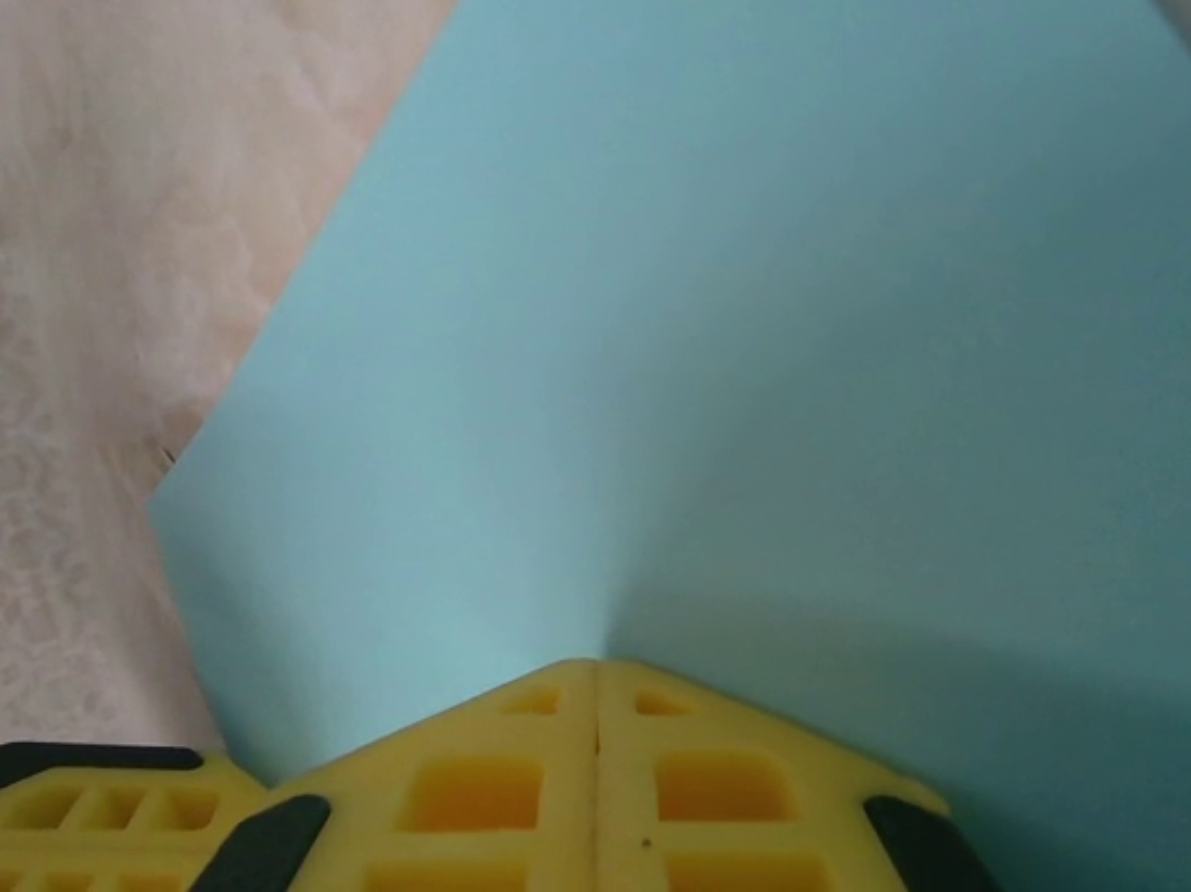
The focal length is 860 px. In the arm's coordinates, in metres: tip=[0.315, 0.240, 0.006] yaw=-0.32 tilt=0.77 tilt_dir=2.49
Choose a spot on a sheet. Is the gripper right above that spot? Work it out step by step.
Sheet: at (773, 285)
Going straight down, the gripper lands at: (612, 698)
Gap right in the picture ≈ 0.019 m
Gap up in the picture ≈ 0.047 m
Picture right, in the arm's axes = (cos(yaw), sin(yaw)) = (cos(-0.32), sin(-0.32)) = (0.949, -0.315)
Picture up, in the arm's axes = (-sin(yaw), cos(yaw)) = (0.315, 0.949)
Move = gap right * picture right + gap up * picture up = 0.019 * (0.949, -0.315) + 0.047 * (0.315, 0.949) = (0.033, 0.039) m
Goal = tip + move = (0.315, 0.240) + (0.033, 0.039) = (0.348, 0.279) m
Distance to move = sqrt(0.033^2 + 0.039^2) = 0.051 m
Lined up (within 0.02 m)? 0.051 >= 0.02, so no
